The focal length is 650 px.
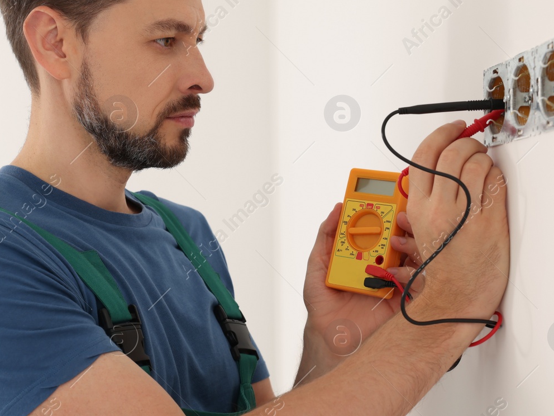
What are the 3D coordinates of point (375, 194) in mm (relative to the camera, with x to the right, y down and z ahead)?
(123, -17, 832)

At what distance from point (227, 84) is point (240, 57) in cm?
10

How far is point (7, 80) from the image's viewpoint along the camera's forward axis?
204 centimetres

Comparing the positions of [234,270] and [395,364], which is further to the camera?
[234,270]

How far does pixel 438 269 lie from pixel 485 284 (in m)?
0.05

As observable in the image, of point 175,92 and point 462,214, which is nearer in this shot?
point 462,214

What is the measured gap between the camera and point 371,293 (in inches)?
32.8

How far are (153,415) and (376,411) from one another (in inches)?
8.7

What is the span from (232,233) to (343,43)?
38.0 inches

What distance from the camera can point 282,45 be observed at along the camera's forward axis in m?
1.93

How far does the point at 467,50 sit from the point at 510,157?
0.16 meters

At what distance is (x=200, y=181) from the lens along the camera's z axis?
2.10 meters

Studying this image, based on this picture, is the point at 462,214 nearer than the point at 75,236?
Yes

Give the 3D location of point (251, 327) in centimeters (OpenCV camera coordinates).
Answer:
(-8, 39, 213)

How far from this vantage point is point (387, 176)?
821 mm

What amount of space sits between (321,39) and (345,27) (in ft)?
0.69

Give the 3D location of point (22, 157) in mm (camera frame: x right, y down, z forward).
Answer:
(-383, -76, 956)

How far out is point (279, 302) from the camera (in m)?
2.04

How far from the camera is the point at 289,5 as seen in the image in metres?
1.81

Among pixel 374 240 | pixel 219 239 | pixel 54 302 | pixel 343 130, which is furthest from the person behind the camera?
pixel 219 239

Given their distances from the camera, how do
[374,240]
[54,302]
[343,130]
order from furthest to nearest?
[343,130] → [374,240] → [54,302]

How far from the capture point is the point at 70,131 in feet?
3.10
